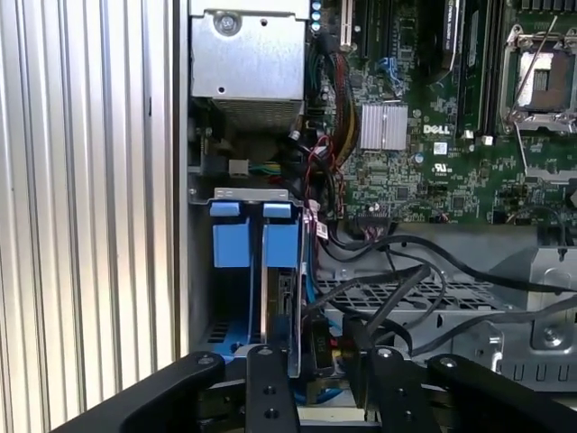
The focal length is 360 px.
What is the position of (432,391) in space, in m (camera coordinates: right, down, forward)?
(0.040, 0.047, 0.097)

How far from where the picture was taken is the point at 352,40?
33.6 cm

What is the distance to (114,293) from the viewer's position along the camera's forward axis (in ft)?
1.223

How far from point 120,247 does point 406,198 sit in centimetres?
29.6

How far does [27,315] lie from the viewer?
37.0cm

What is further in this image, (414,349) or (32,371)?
(32,371)

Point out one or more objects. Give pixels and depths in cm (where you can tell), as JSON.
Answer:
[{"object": "motherboard", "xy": [433, 134], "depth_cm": 35.1}, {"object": "black cable connector", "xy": [317, 341]}, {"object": "disk", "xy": [282, 303], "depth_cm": 22.8}]

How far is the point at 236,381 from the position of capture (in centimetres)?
10.3

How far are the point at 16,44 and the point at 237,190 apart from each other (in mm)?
310

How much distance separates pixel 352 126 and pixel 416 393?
0.228 metres

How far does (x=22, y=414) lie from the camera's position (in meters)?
0.378

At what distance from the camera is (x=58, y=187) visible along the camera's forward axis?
0.359m

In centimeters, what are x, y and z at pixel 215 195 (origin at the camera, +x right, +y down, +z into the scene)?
(-4.3, -1.6, 21.4)

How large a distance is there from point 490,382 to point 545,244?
0.362 m

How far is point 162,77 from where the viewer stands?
35.6 centimetres

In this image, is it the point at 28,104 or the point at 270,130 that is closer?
the point at 270,130

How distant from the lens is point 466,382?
0.307 ft

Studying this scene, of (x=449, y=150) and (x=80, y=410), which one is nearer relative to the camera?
(x=449, y=150)
